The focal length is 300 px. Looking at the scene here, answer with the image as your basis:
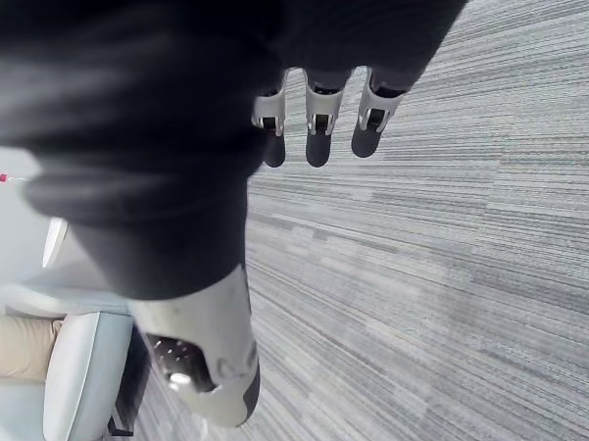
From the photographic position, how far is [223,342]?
2.91 inches

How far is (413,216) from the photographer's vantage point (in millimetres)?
687

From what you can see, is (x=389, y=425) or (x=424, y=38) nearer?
(x=424, y=38)

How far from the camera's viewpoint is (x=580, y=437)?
1.260ft

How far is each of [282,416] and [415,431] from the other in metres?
0.380

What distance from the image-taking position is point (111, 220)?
5.3cm

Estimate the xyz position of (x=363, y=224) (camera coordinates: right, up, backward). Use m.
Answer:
(0.183, -0.011, -0.791)

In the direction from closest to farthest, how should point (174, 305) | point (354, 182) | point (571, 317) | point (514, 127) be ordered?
point (174, 305)
point (571, 317)
point (514, 127)
point (354, 182)

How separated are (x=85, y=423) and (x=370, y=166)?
5.368ft

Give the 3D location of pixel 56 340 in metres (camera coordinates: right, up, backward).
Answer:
(-1.240, -0.626, -1.497)

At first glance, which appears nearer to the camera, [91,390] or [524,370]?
[524,370]

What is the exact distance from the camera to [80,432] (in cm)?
126.3

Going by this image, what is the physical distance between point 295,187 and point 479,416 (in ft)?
2.674

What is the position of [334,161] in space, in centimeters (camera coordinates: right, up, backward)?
(13.0, 19.2, -96.8)

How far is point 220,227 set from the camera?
6.0 cm

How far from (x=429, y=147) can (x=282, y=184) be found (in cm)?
58.1

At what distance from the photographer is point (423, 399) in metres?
0.545

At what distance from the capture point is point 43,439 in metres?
1.366

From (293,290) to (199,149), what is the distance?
0.895 m

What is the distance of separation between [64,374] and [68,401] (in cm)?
11.6

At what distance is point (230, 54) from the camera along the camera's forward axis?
0.147ft

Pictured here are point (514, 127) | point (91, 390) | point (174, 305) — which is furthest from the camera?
point (91, 390)

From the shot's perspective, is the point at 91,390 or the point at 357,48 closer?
the point at 357,48
